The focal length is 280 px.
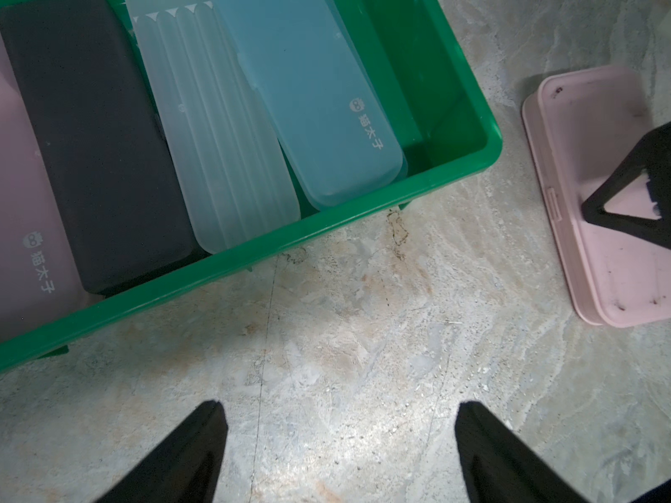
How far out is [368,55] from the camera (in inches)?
10.16

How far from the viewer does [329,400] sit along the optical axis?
0.210 metres

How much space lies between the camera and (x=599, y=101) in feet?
0.893

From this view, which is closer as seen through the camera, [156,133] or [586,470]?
[156,133]

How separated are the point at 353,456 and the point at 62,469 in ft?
0.628

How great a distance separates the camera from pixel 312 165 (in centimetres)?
19.3

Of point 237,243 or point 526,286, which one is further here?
point 526,286

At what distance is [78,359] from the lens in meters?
0.196

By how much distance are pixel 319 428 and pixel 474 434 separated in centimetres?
15.2

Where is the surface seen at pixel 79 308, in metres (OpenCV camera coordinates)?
(-0.159, 0.033, 0.179)

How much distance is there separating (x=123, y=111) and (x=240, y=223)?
0.107m

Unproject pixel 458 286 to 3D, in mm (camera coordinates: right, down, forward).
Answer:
(104, 27, 235)

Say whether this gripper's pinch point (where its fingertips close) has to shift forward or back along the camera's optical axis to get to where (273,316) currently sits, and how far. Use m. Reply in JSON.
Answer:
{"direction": "forward", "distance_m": 0.119}

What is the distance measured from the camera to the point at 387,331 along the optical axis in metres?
0.223

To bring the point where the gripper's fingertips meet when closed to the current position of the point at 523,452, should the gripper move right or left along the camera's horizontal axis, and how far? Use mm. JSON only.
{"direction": "right", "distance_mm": 44}

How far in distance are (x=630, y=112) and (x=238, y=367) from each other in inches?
16.66

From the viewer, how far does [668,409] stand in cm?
23.8

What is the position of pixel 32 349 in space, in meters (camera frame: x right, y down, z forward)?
(-0.147, 0.045, 0.140)

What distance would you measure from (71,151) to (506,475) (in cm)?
27.0

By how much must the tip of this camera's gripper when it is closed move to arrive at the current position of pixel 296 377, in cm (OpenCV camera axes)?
(-3.1, 3.6, 11.5)

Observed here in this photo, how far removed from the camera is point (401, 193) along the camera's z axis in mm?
174

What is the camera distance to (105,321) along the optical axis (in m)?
0.145

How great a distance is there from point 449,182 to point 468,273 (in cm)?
9.1

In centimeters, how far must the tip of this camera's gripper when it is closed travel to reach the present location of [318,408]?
12.8
